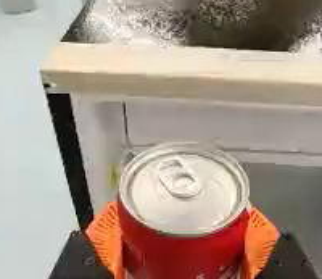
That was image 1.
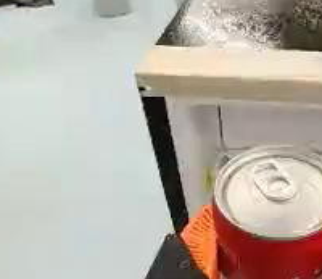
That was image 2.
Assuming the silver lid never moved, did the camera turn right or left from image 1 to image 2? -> left
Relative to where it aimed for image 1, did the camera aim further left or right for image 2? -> left
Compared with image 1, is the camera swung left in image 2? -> yes
